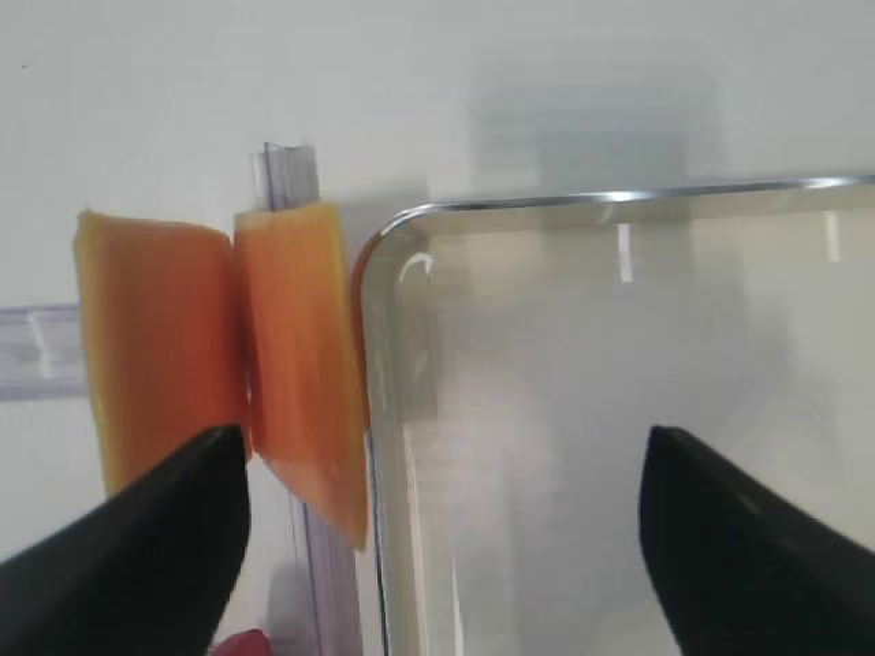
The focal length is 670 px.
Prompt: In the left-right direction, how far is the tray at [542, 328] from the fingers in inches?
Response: 1.5 to the right

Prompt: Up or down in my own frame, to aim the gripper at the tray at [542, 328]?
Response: down

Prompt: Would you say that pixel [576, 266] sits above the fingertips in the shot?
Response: yes

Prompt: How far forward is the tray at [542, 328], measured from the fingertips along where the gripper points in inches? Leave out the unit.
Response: 4.6

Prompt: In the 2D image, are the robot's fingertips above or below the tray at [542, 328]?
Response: below

